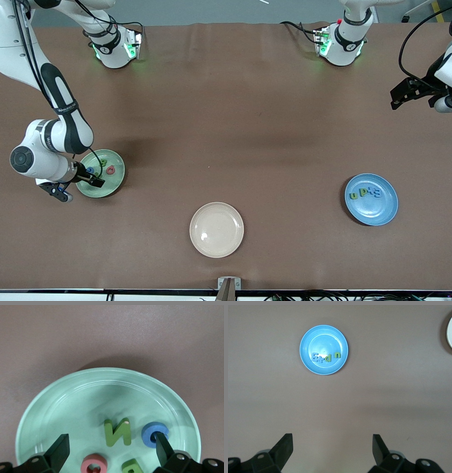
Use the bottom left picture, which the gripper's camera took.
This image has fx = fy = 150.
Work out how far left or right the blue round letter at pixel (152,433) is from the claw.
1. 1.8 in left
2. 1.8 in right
2
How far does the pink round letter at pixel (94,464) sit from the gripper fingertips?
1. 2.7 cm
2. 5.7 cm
2
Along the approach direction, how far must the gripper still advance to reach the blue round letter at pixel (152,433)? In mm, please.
8 mm
